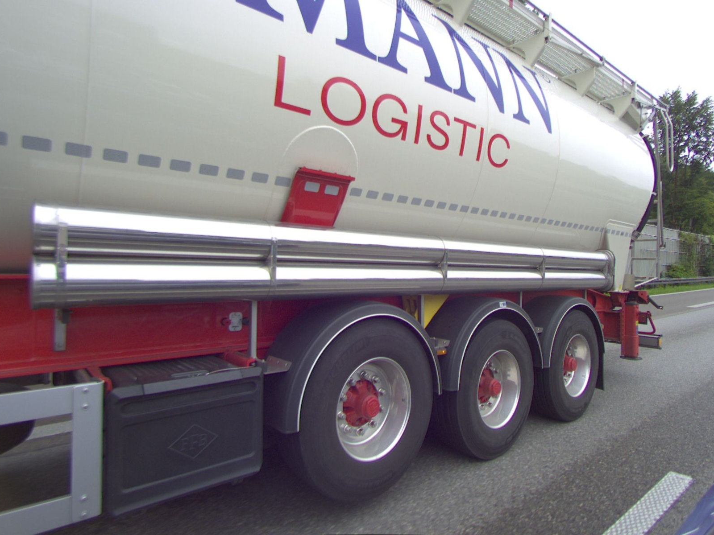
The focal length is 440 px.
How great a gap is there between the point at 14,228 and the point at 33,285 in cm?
27

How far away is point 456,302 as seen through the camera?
11.6ft

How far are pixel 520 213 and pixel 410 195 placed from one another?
1.45 meters

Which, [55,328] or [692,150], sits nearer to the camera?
[55,328]

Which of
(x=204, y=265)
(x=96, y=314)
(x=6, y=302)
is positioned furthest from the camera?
(x=204, y=265)

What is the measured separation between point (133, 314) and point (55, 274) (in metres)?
0.38

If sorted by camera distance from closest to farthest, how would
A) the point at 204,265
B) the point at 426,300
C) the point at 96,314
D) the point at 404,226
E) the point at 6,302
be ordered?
1. the point at 6,302
2. the point at 96,314
3. the point at 404,226
4. the point at 426,300
5. the point at 204,265

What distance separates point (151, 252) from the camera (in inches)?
90.2

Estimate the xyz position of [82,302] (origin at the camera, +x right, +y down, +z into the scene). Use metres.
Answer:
(-1.30, 0.16, 2.15)

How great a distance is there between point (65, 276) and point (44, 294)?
116 millimetres

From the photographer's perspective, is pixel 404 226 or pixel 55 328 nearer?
pixel 55 328

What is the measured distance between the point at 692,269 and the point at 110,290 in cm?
4453

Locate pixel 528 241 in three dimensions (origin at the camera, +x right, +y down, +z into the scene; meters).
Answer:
(1.65, -0.24, 4.19)

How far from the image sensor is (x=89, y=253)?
2155 mm

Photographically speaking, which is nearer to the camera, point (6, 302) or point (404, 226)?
point (6, 302)

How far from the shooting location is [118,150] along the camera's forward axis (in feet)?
6.18

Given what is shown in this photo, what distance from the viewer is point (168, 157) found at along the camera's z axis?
6.38 ft

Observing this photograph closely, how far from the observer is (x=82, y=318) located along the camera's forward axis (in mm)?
2149

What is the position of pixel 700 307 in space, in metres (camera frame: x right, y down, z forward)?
(12.14, 1.36, 15.20)

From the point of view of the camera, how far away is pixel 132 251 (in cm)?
225

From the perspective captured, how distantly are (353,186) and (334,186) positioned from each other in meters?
0.18

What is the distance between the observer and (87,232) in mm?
2058

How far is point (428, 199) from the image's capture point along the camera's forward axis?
3.03 metres
